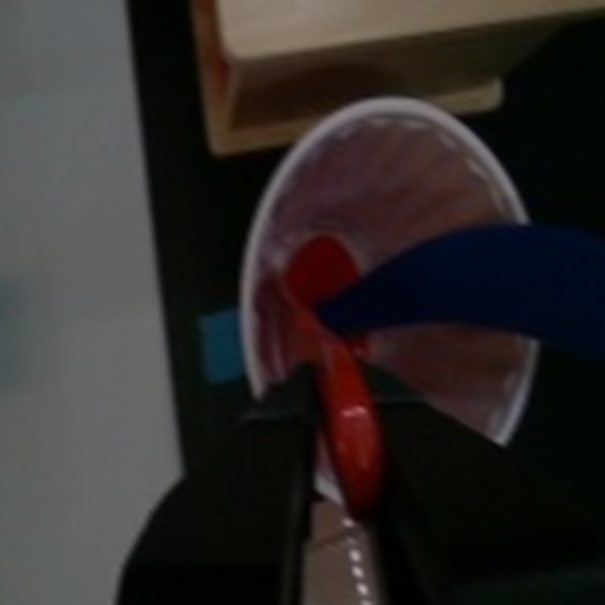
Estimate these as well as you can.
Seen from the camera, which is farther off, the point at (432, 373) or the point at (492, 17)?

point at (432, 373)

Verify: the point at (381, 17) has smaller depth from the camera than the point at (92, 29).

Yep

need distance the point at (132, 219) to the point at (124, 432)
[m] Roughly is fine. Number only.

0.08

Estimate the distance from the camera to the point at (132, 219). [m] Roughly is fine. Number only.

0.29

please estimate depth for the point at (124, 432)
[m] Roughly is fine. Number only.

0.29

